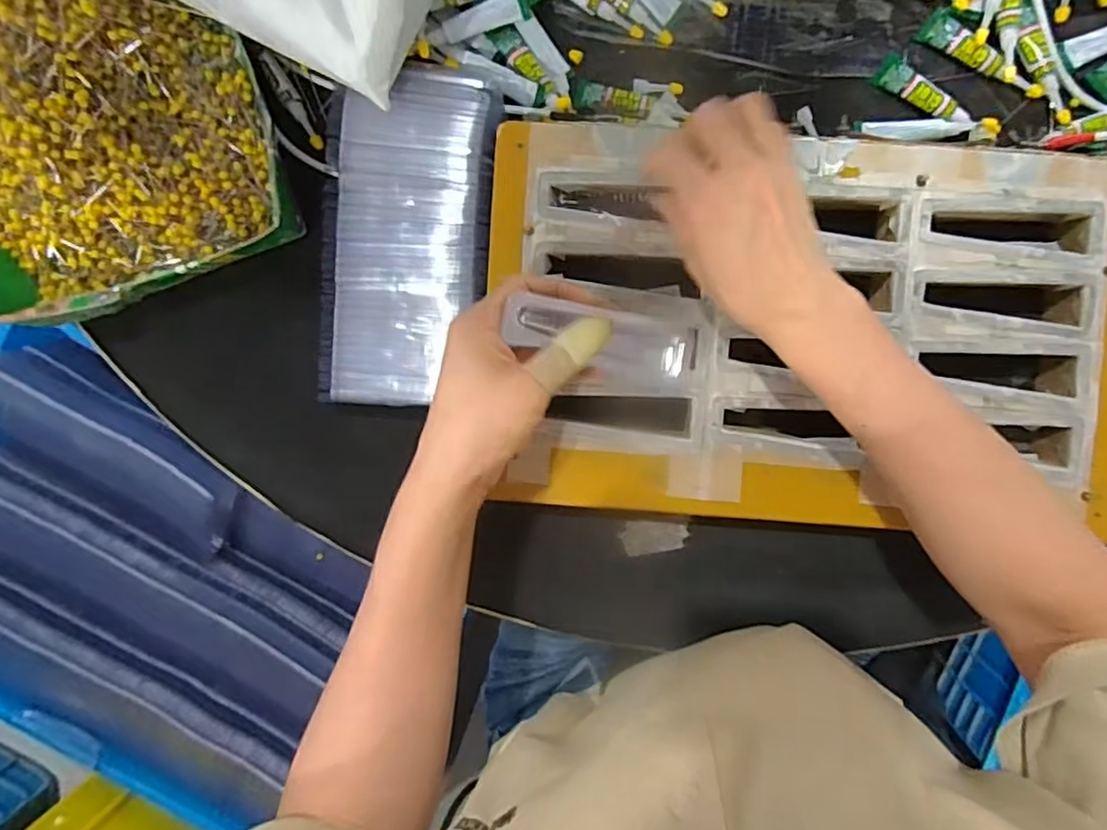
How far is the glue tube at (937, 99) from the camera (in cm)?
38.5
